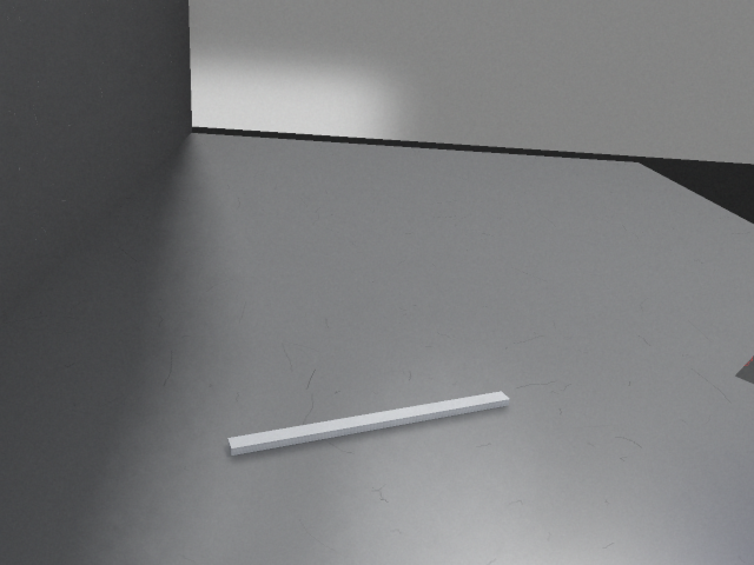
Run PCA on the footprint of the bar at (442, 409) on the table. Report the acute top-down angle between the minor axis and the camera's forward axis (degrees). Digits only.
23
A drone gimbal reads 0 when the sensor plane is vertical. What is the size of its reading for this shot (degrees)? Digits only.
23
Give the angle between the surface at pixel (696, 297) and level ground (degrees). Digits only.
0
